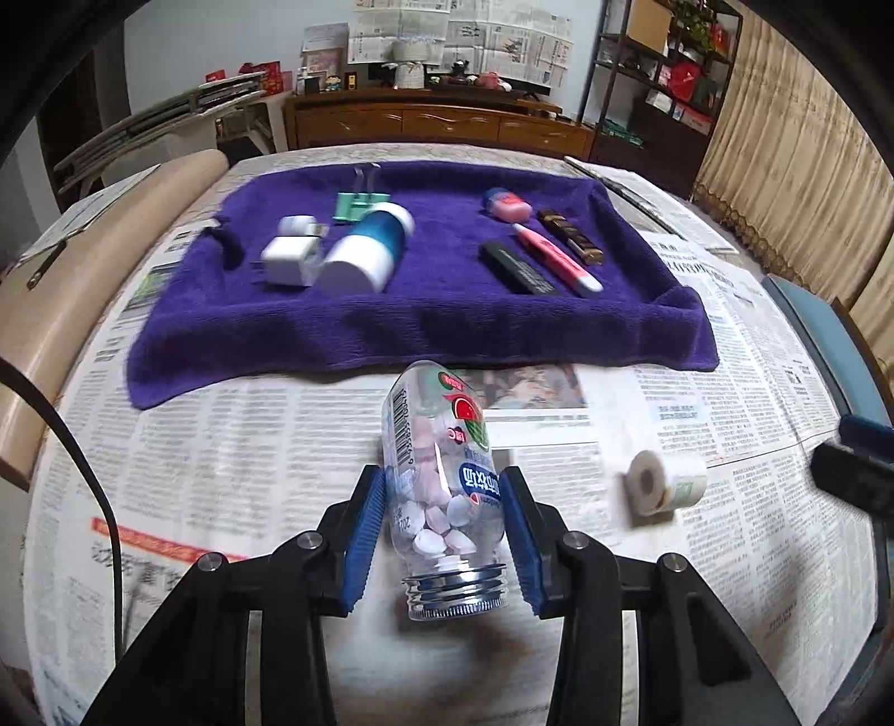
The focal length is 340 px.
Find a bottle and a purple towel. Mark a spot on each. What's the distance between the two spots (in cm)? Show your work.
Bottle: at (445, 507), depth ≈ 9.9 cm
Purple towel: at (218, 324), depth ≈ 13.8 cm
Difference in the image plane ≈ 12.7 cm
Depth difference = 13.8 − 9.9 = 3.9 cm
Total distance = √(difference in the image plane² + depth difference²) = √(12.7² + 3.9²) = 13.3 cm
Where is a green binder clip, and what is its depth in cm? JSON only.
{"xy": [352, 205], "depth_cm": 24.1}
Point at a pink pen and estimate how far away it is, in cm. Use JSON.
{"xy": [545, 251], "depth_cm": 22.6}
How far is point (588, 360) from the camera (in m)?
0.182
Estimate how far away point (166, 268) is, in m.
0.219
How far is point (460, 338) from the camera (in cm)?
16.1
